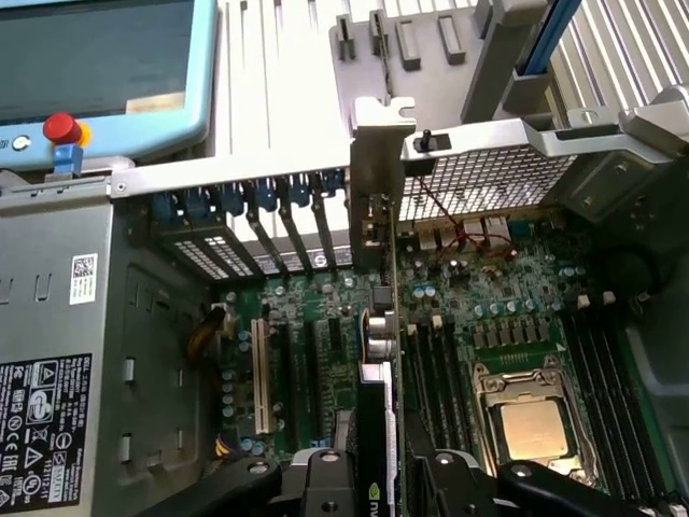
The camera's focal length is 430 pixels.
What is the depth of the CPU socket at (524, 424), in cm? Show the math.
True span ~ 7.3 cm
Opposite edges: (482, 431), (579, 417)
Apparent span = sqrt((579 - 482)**2 + (431 - 417)**2) = 98 px
Distance from the camera = focal length * true span / apparent span = 430 * 7.3 / 98 = 32.0 cm
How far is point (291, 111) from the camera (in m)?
0.440
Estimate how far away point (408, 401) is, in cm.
32.2
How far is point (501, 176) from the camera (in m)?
0.284
